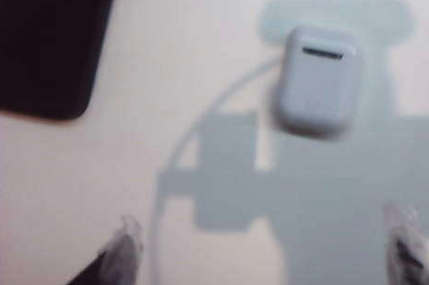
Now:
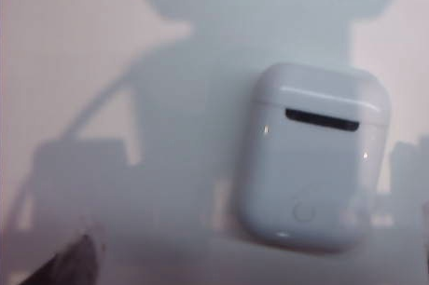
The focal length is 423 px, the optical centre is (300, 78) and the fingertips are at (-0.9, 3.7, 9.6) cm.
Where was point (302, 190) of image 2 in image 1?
[310, 92]
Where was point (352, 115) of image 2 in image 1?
[339, 51]
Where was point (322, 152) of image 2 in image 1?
[322, 71]
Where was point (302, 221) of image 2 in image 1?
[311, 109]
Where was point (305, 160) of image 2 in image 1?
[313, 75]
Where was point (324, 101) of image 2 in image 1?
[323, 43]
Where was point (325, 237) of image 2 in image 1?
[324, 121]
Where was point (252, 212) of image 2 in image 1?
[284, 104]
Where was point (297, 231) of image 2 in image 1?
[309, 116]
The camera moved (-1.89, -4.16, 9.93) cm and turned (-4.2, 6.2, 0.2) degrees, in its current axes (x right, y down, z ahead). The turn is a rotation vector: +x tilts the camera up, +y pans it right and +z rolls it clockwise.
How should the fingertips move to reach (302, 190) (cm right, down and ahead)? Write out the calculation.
Match in image 1: (310, 92)
Lens distortion: small
Corrected for the turn = (310, 92) rotated by (4.2, -6.2, -0.2) degrees = (264, 61)
Shift in y = 61 - 190 = -129 px
Pixels from centre = 61 - 78 = -17 px
Depth = (focal length * move down - pixels from centre * move ahead) / shift = (423 * (-4.16) - (-17) * 9.93) / (-129) = (-1759.68 - (-168.81)) / (-129) = -1590.87 / (-129) = 12.3 cm
Right of the camera = (x - centre x) * depth / focal length = (302 - 300) * 12.3 / 423 = 0.1 cm
Down from the camera = (y - centre y) * depth / focal length = (190 - 78) * 12.3 / 423 = 3.3 cm
Offset = (right, down, depth) - fingertips = (0.1, 3.3, 12.3) - (-0.9, 3.7, 9.6) = (1.0, -0.4, 2.7) cm
Between the fingers? no
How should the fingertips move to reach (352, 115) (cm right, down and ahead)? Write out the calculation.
Match in image 1: (339, 51)
Lens distortion: small
Corrected for the turn = (339, 51) rotated by (4.2, -6.2, -0.2) degrees = (293, 20)
Shift in y = 20 - 115 = -95 px
Pixels from centre = 20 - 78 = -58 px
Depth = (focal length * move down - pixels from centre * move ahead) / shift = (423 * (-4.16) - (-58) * 9.93) / (-95) = (-1759.68 - (-575.94)) / (-95) = -1183.74 / (-95) = 12.5 cm
Right of the camera = (x - centre x) * depth / focal length = (352 - 300) * 12.5 / 423 = 1.5 cm
Down from the camera = (y - centre y) * depth / focal length = (115 - 78) * 12.5 / 423 = 1.1 cm
Offset = (right, down, depth) - fingertips = (1.5, 1.1, 12.5) - (-0.9, 3.7, 9.6) = (2.4, -2.6, 2.9) cm
Between the fingers? no
